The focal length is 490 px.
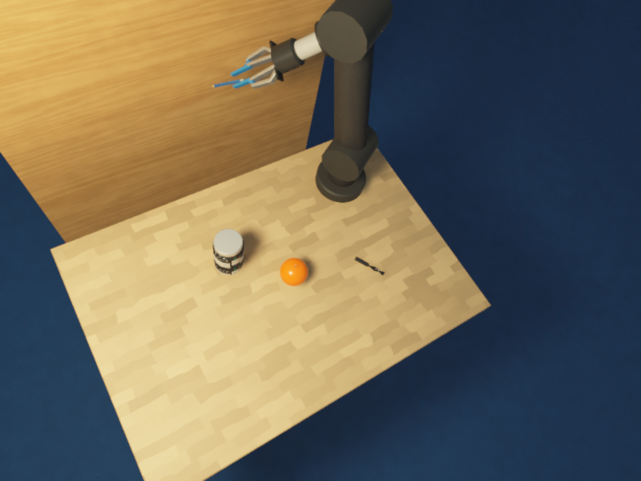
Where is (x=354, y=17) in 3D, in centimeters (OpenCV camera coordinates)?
(5.5, -35.8, 77.9)

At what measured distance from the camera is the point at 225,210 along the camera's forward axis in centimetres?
115.4

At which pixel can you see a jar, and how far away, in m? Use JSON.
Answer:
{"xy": [228, 252], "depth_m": 0.988}

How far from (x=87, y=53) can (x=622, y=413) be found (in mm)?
2304

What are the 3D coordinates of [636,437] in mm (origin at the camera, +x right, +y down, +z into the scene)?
(1298, 808, 1994)

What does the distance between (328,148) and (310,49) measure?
0.210 meters

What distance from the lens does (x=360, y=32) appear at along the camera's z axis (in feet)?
2.596

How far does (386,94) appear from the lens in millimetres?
2621

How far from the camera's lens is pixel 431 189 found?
2.387 m

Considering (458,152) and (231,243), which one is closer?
(231,243)

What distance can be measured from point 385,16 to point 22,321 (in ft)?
5.670

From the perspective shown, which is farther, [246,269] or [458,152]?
[458,152]

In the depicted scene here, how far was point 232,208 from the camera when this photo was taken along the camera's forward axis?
1160mm

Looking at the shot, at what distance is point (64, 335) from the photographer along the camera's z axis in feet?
5.996

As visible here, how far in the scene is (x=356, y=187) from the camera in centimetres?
119.7

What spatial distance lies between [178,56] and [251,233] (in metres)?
0.433

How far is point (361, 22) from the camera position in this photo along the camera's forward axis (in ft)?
2.575

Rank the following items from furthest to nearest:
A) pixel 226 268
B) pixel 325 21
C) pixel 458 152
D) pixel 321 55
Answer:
pixel 458 152, pixel 321 55, pixel 226 268, pixel 325 21
